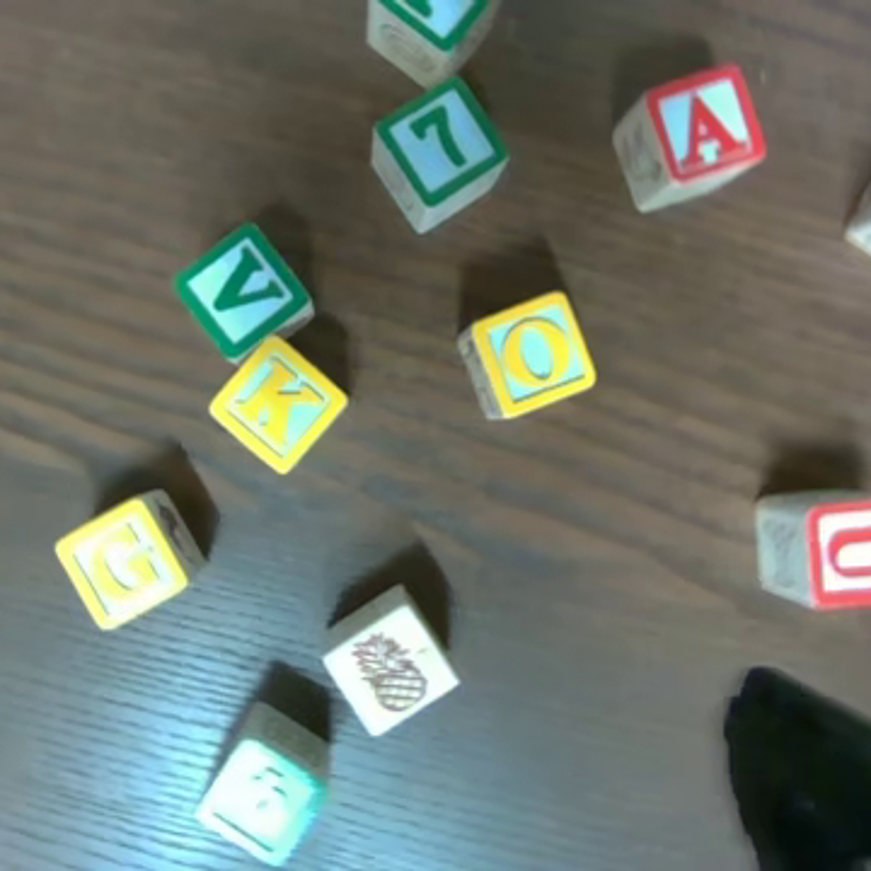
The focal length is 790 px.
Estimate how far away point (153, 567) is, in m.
0.229
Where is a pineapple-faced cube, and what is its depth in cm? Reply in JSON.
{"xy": [388, 664], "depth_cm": 22.9}
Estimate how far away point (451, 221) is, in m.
0.257
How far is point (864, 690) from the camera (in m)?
0.258
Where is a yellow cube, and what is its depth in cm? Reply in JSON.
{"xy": [279, 402], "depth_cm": 22.8}
